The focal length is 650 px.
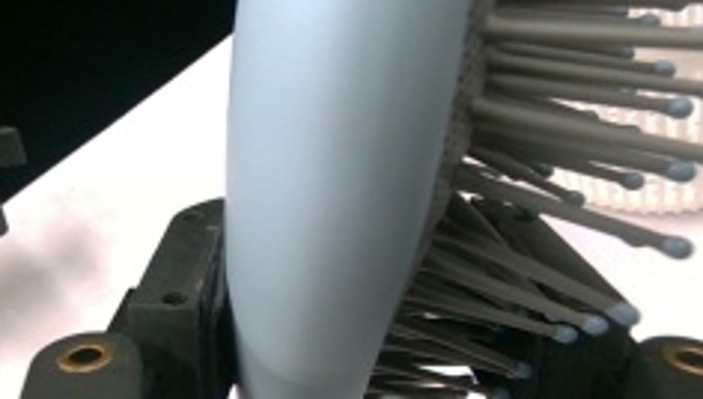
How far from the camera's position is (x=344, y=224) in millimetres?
60

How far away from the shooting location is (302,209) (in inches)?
2.37

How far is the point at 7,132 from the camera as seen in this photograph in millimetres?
393

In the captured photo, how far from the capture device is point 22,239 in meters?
0.465

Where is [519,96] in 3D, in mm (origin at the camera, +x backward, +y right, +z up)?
(-77, 19, 12)

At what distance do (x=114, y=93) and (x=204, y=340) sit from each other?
4.010 ft

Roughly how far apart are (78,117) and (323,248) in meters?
1.215

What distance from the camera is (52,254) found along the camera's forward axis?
0.439 m

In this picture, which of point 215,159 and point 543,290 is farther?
point 215,159

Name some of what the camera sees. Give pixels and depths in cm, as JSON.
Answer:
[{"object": "brush", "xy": [364, 114], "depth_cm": 5.5}]

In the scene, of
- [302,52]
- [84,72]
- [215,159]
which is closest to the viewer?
[302,52]

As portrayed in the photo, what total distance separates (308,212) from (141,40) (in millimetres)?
1258

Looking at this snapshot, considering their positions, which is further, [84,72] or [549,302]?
[84,72]

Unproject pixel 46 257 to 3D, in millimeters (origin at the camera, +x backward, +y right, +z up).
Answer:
(-436, -214, -41)

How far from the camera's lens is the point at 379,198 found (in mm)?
59

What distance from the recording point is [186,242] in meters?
0.090

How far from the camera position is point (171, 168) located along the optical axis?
473mm

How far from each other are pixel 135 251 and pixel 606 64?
37.9cm
